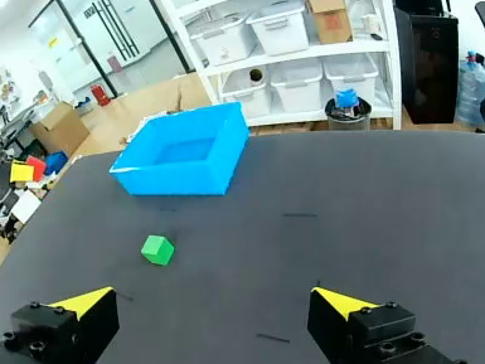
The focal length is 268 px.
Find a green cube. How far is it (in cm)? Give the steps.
Location: (157, 249)
Edges: (143, 243), (172, 256)
Apparent span = √((172 - 143)² + (256 - 243)²) = 32 px
Real span ≈ 4.5 cm
Distance = focal length · real span / apparent span = 268 · 4.5 / 32 = 37.7 cm
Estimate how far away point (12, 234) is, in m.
2.373
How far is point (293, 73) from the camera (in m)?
1.444
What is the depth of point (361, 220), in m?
0.294
